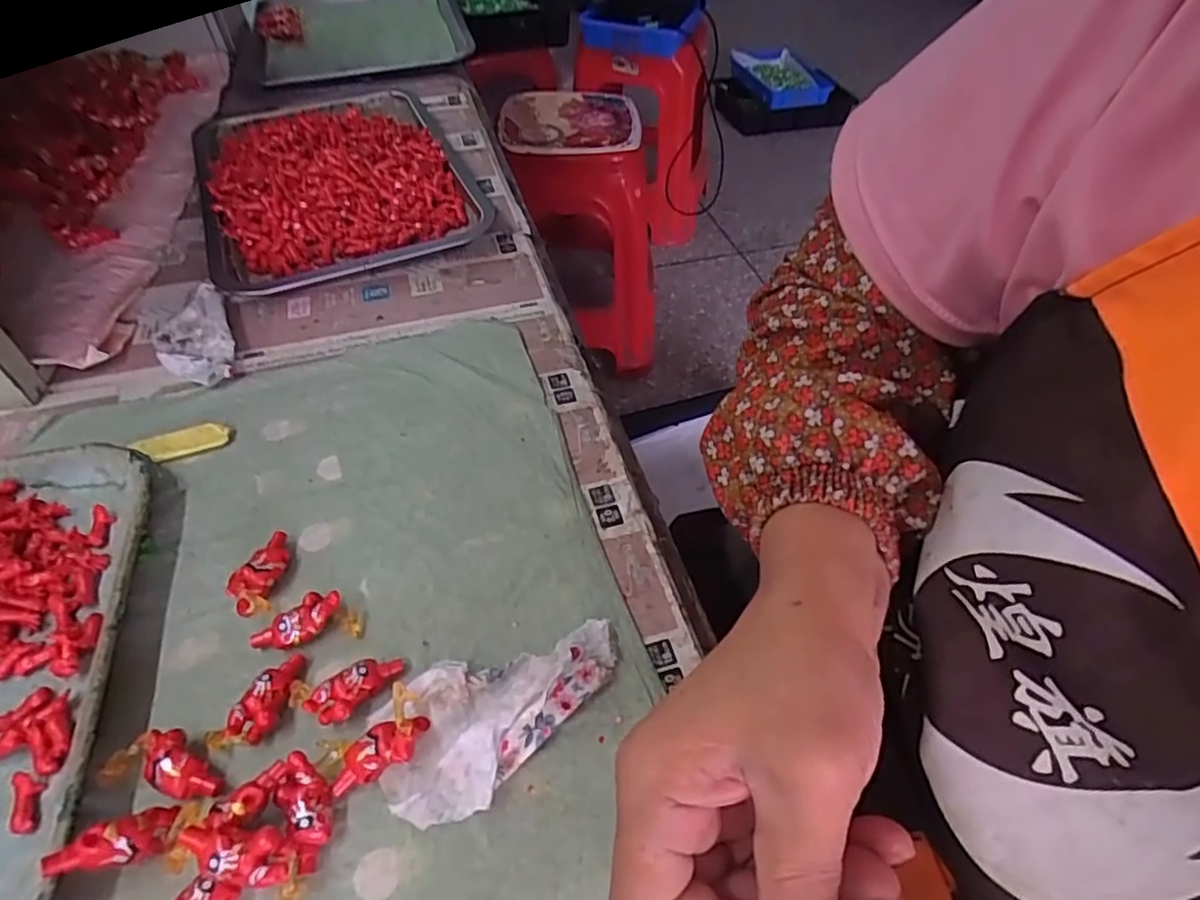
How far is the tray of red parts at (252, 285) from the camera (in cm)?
56.3
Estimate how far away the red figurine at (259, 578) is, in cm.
32.6
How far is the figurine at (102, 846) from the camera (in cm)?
24.2
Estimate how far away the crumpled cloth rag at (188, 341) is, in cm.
43.9
